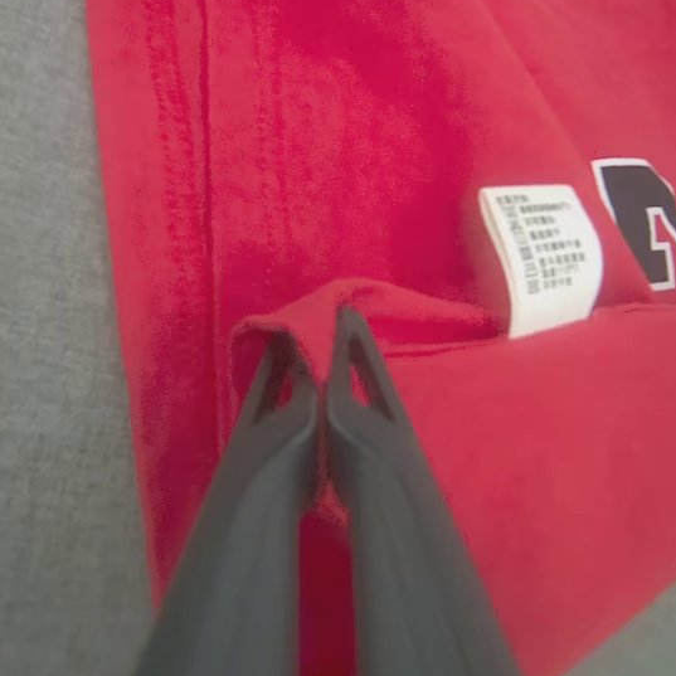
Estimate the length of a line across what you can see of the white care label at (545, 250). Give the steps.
Physical size ~ 3.2 cm
Opposite edges: (530, 185), (562, 324)
Size in pixels = sqrt((562 - 530)**2 + (324 - 185)**2) = 143 px
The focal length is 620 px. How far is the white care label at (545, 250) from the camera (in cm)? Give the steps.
Depth = focal length * physical size / size in pixels = 620 * 3.2 / 143 = 13.9 cm
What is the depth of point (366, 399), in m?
0.088
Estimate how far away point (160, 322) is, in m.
0.111
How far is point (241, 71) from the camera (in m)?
0.132
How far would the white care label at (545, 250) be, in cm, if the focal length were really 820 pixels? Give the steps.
Depth = focal length * physical size / size in pixels = 820 * 3.2 / 143 = 18.3 cm
